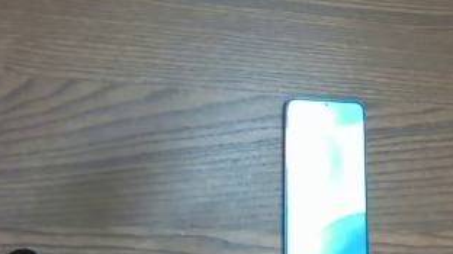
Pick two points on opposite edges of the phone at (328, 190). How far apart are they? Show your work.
True size ≈ 7.4 cm
Edge pixels: (285, 190), (366, 190)
Size in pixels = 366 − 285 = 81 px
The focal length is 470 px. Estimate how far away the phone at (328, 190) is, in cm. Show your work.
Depth = focal length × true size / size in pixels = 470 × 7.4 / 81 = 42.9 cm
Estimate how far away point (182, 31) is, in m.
0.421
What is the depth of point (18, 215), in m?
0.364
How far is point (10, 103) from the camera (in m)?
0.378
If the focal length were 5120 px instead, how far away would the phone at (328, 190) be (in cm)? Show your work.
Depth = focal length × true size / size in pixels = 5120 × 7.4 / 81 = 467.8 cm
